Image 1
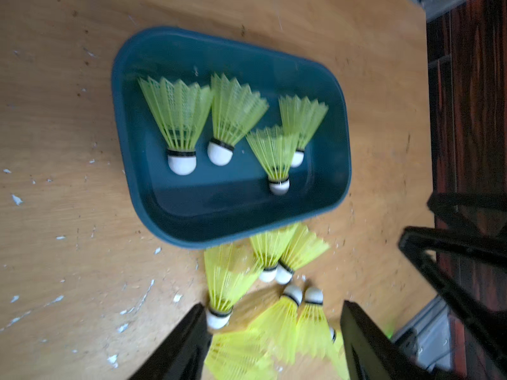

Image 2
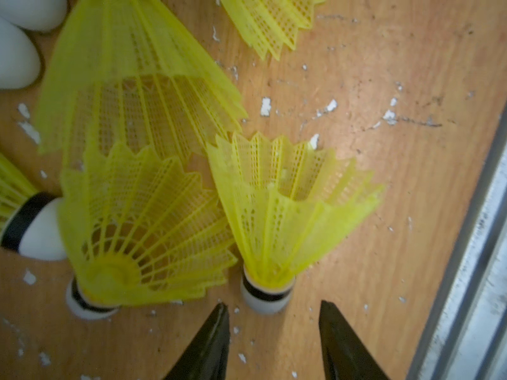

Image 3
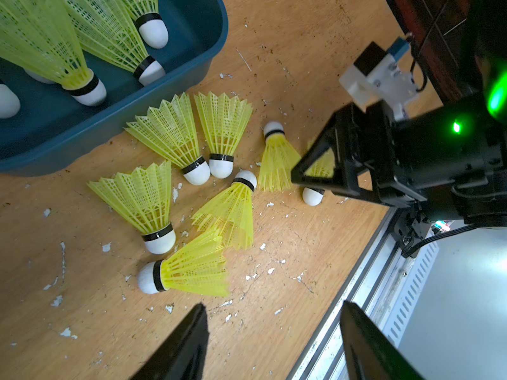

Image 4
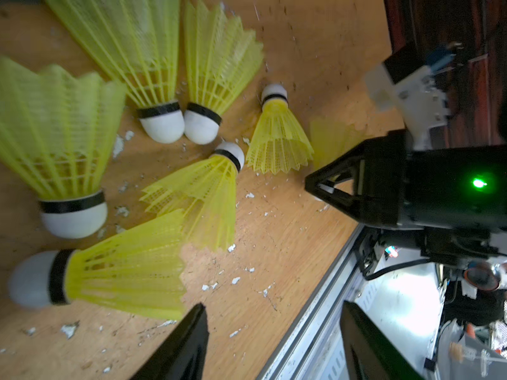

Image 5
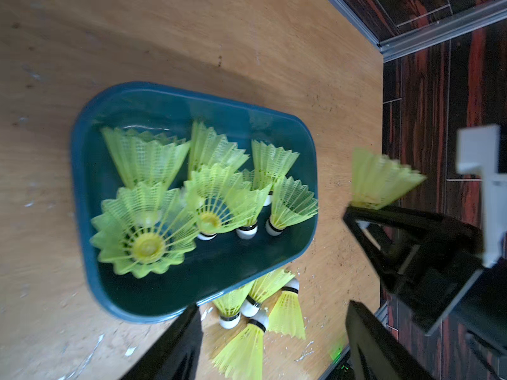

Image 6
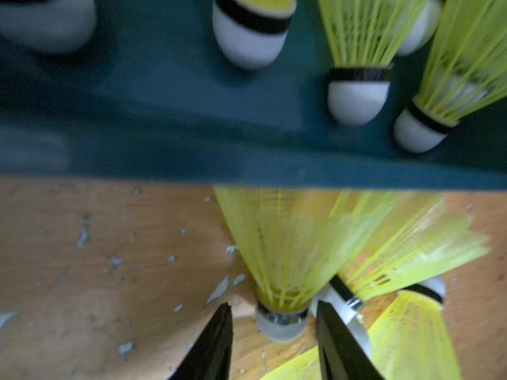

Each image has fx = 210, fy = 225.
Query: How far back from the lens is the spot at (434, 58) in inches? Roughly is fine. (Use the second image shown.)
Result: 4 inches.
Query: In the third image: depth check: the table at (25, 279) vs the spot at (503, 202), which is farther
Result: The spot at (503, 202).
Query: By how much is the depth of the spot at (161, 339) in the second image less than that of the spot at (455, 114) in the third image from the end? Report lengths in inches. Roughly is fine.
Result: 14 inches.
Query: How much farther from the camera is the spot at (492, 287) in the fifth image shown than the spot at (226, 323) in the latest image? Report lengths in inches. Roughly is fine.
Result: 2 inches.
